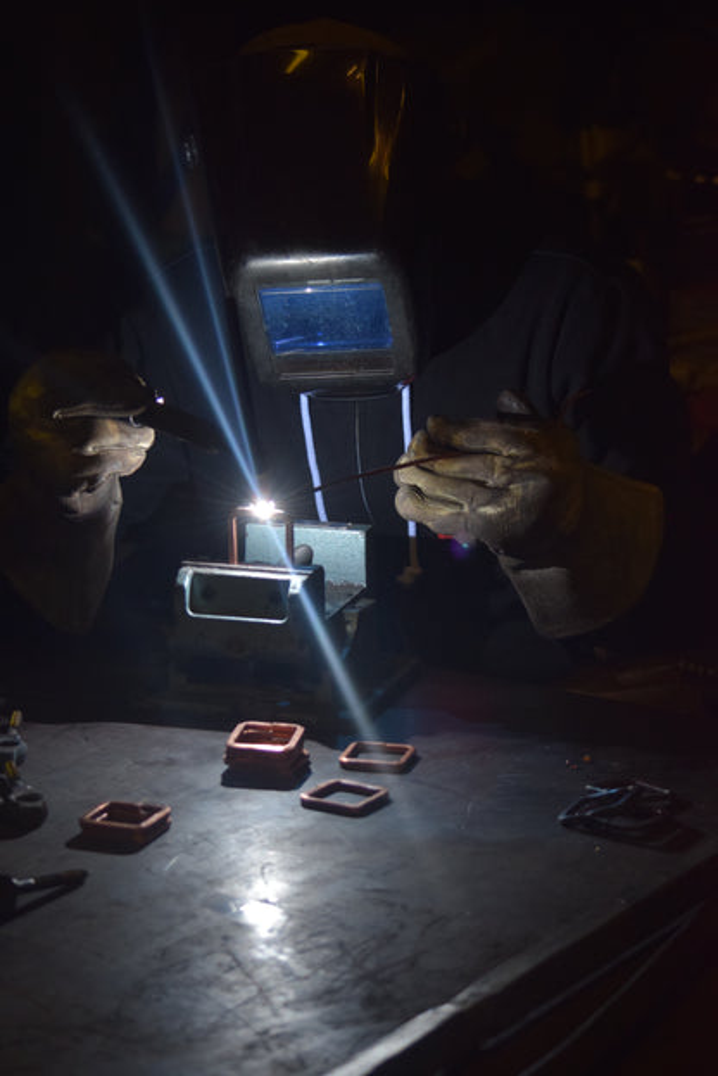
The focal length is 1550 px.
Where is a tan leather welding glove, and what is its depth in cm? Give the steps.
Pixel: (537, 515)
Opposite edges: (416, 436), (644, 584)
Size in pixels = √((644 - 416)² + (584 - 436)²) = 272 px
Real size ≈ 22.5 cm
Distance from the camera = focal length × real size / size in pixels = 1550 × 22.5 / 272 = 128.2 cm
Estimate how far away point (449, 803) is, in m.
1.134
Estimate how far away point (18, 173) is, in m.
1.659
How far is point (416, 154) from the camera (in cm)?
129.9
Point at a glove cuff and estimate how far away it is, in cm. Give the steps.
Pixel: (594, 558)
Opposite edges: (537, 629), (653, 486)
Size in pixels = √((653 - 537)² + (629 - 486)²) = 184 px
Real size ≈ 15.8 cm
Distance from the camera = focal length × real size / size in pixels = 1550 × 15.8 / 184 = 133.1 cm
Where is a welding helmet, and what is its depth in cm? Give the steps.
Pixel: (320, 206)
Opposite edges: (299, 26), (344, 392)
Size in pixels = √((344 - 299)² + (392 - 26)²) = 369 px
Real size ≈ 30.2 cm
Distance from the camera = focal length × real size / size in pixels = 1550 × 30.2 / 369 = 126.9 cm
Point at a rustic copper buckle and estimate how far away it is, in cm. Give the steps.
Pixel: (125, 822)
Opposite edges: (80, 824), (170, 821)
Size in pixels = √((170 - 80)² + (824 - 821)²) = 90 px
Real size ≈ 6.3 cm
Distance from the camera = focal length × real size / size in pixels = 1550 × 6.3 / 90 = 108.5 cm
